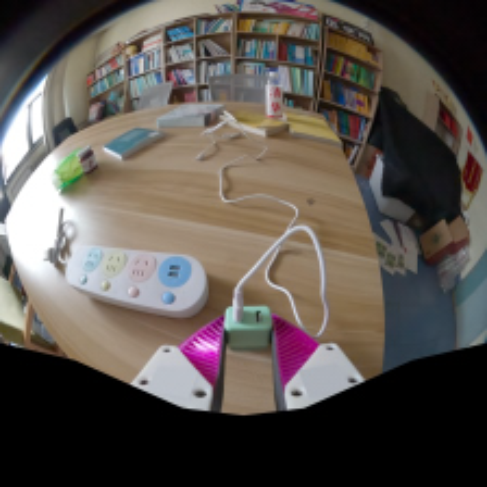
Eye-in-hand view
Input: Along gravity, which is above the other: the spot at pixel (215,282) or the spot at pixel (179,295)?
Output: The spot at pixel (179,295).
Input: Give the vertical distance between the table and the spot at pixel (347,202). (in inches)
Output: Roughly 0.0 inches.
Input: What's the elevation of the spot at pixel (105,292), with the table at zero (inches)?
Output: Roughly 1.4 inches.
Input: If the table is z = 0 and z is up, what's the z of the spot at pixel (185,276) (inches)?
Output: Roughly 1.4 inches.
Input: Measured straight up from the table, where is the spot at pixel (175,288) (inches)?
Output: Roughly 1.4 inches.
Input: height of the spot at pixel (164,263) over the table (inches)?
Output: Roughly 1.4 inches.
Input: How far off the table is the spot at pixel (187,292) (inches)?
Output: Roughly 1.4 inches.
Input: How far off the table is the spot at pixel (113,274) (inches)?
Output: Roughly 1.4 inches.
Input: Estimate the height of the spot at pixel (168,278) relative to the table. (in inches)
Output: Roughly 1.4 inches.
